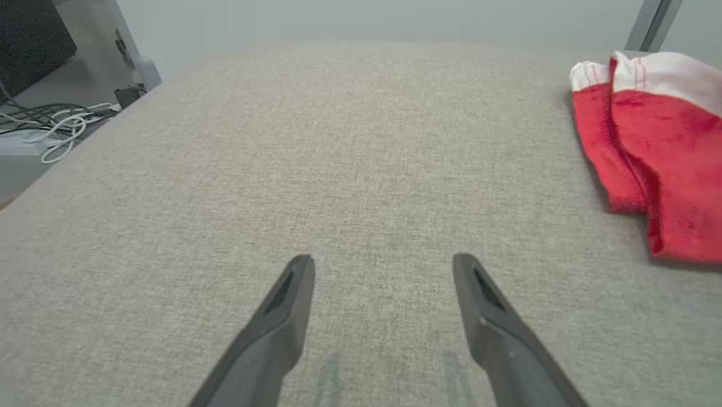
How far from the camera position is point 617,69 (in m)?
0.206

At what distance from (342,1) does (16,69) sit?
55.94 inches

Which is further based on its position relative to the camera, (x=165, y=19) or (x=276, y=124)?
(x=165, y=19)

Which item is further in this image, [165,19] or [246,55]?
[165,19]

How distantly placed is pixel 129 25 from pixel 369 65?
2.250ft

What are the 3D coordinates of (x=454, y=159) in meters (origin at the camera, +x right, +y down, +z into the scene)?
(0.057, -0.027, 0.211)

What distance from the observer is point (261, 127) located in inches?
10.37

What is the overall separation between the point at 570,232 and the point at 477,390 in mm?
92

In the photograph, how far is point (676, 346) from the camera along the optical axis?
0.120 m

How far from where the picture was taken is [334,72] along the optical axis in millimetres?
336

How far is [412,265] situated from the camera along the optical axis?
15.8 cm

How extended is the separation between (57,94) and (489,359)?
1.801 meters

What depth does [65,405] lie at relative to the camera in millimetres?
133

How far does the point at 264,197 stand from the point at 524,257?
141mm

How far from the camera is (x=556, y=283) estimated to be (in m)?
0.144

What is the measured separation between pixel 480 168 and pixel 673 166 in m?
0.093

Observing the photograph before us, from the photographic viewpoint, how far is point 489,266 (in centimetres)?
15.4

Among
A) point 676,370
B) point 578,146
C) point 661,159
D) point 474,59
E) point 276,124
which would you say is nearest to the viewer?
point 676,370

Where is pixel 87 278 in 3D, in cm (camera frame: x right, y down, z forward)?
(-13.5, 3.7, 17.8)

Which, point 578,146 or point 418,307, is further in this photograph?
point 578,146

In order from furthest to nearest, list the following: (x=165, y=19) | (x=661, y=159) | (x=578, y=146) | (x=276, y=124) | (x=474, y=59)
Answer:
1. (x=165, y=19)
2. (x=474, y=59)
3. (x=276, y=124)
4. (x=578, y=146)
5. (x=661, y=159)

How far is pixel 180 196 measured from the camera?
0.215 metres

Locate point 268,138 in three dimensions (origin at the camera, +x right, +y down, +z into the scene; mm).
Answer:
(-62, -44, 251)
